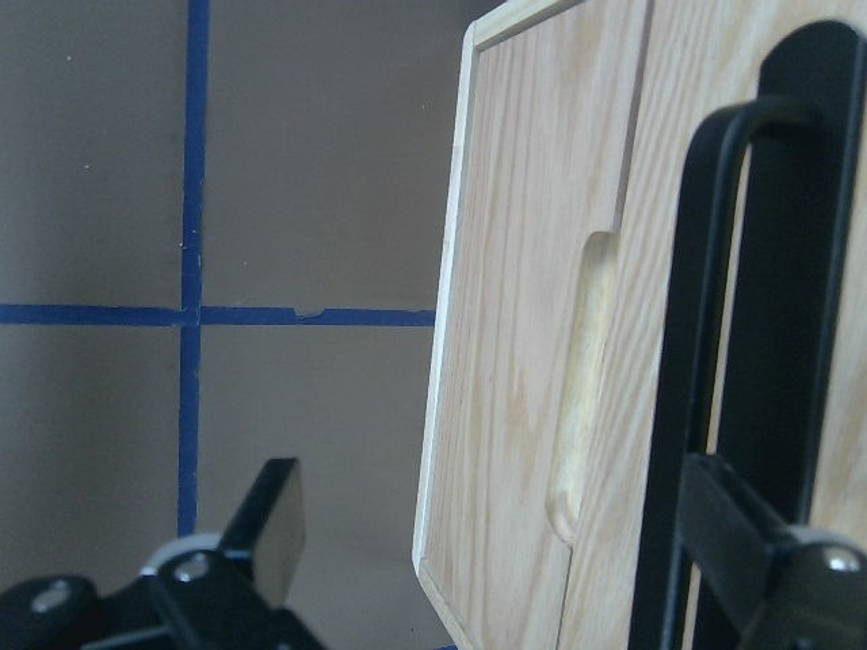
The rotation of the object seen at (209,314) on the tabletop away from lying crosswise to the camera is 5°.
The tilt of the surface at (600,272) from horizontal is 69°.
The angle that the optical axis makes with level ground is 67°.
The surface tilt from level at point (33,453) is 0°.
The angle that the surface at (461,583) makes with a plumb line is 1°.
